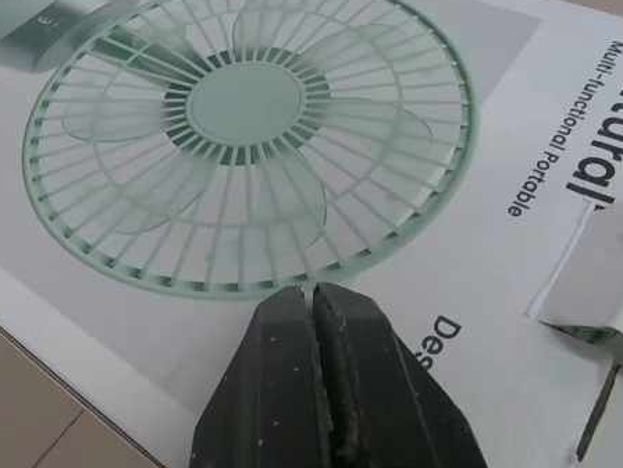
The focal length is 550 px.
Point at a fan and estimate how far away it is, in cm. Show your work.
Pixel: (256, 137)
Edge pixels: (25, 182), (470, 91)
Size in the image = √((470 − 25)² + (182 − 91)²) = 454 px
Physical size ≈ 11.1 cm
Depth = focal length × physical size / size in the image = 550 × 11.1 / 454 = 13.4 cm
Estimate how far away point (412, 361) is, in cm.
7.8
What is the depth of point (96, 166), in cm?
13.2
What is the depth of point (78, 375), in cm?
10.2
